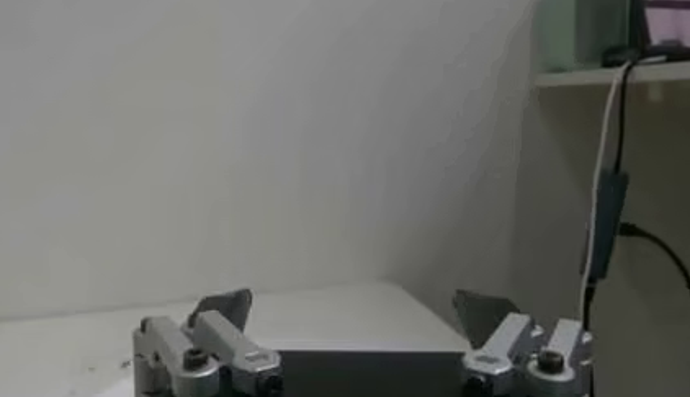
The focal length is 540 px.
Prompt: What's the distance from my viewpoint to the spot at pixel (453, 18)? A rough figure will do. Use a full sentence.
Response: The estimated depth of the spot at pixel (453, 18) from the camera is 73 cm.

Prompt: Estimate how far the spot at pixel (453, 18) lies from the spot at pixel (595, 5) in the physical scene. A rough figure will do. Use a full sentence.
Response: The distance of the spot at pixel (595, 5) from the spot at pixel (453, 18) is about 20 cm.

Prompt: Need the closer of the spot at pixel (564, 149) and the spot at pixel (180, 25) to the camera. Use a full sentence.
Response: Of the spot at pixel (180, 25) and the spot at pixel (564, 149), the one nearer the lens is the spot at pixel (180, 25).

